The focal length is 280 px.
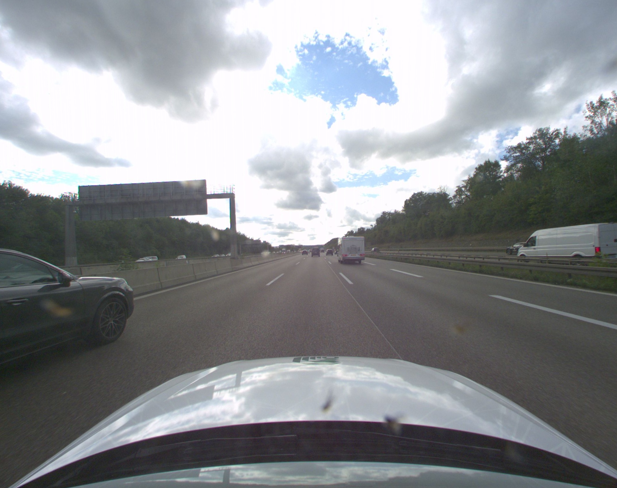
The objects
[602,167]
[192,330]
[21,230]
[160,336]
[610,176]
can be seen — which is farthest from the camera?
[21,230]

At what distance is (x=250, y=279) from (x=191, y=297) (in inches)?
213

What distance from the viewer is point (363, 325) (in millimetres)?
5479

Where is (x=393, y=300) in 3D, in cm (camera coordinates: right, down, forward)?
(241, 160, 796)

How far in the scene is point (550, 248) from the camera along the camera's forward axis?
18844mm

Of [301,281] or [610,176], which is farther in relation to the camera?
[610,176]

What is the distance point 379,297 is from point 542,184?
45990 millimetres

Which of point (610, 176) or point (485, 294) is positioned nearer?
point (485, 294)

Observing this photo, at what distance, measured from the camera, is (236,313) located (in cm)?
676

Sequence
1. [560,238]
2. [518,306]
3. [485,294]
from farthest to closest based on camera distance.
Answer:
[560,238]
[485,294]
[518,306]

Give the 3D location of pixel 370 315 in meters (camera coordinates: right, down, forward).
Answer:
(1.39, 1.59, 6.33)

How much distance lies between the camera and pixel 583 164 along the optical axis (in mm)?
31143

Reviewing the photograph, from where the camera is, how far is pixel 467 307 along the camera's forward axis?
6932 millimetres

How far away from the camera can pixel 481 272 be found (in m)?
15.9

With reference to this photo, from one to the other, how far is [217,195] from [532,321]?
3078 centimetres

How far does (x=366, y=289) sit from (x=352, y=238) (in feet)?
56.0

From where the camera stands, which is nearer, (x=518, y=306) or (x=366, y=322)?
(x=366, y=322)

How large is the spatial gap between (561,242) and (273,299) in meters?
19.8

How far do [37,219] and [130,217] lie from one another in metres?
41.1

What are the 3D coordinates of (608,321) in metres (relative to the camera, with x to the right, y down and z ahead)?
(5.77, 1.49, 5.36)

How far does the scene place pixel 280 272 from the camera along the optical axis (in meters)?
19.4

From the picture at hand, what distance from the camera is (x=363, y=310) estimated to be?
6917 millimetres

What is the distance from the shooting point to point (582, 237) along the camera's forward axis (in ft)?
54.3
